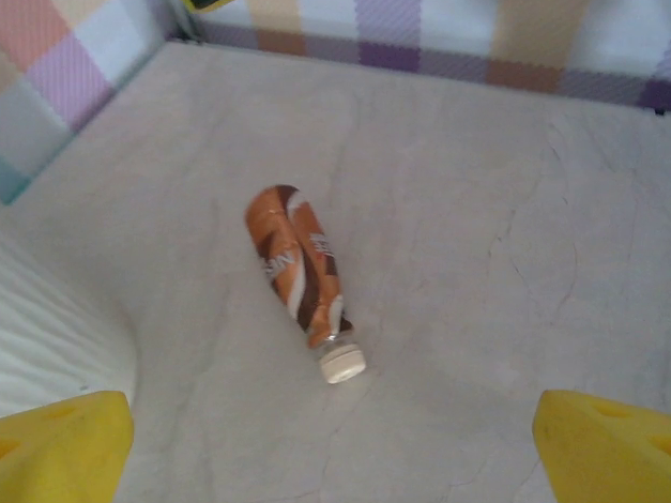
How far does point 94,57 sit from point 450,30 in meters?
0.467

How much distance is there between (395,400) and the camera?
1.015ft

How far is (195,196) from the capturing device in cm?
44.8

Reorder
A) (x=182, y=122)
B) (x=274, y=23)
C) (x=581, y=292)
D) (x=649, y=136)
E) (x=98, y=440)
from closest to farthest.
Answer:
(x=98, y=440)
(x=581, y=292)
(x=649, y=136)
(x=182, y=122)
(x=274, y=23)

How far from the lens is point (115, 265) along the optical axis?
413mm

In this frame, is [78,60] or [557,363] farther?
[78,60]

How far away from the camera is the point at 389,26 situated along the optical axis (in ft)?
1.785

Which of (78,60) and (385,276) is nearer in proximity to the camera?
(385,276)

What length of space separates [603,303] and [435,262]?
0.433 ft

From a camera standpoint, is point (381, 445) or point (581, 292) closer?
point (381, 445)

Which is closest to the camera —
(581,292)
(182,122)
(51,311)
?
(51,311)

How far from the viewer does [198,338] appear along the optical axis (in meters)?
0.358

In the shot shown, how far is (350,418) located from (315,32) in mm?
527

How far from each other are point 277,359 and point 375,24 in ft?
1.480

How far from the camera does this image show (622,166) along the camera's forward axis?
15.53 inches

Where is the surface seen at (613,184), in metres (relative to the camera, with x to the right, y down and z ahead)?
(0.254, -0.061, 0.385)

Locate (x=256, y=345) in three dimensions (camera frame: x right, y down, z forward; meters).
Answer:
(-0.066, 0.078, 0.348)

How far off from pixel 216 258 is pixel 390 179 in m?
0.188

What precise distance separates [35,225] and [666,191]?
634 mm

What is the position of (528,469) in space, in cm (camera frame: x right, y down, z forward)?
(12.7, 14.3, 27.5)

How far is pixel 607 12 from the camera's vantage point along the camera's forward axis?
1.424 ft

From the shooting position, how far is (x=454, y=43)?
527 millimetres

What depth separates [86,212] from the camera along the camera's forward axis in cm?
45.9
